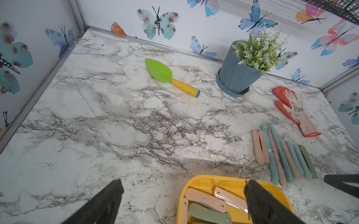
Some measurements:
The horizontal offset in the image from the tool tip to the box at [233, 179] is 107 mm right.
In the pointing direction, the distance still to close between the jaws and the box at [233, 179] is 112 mm.
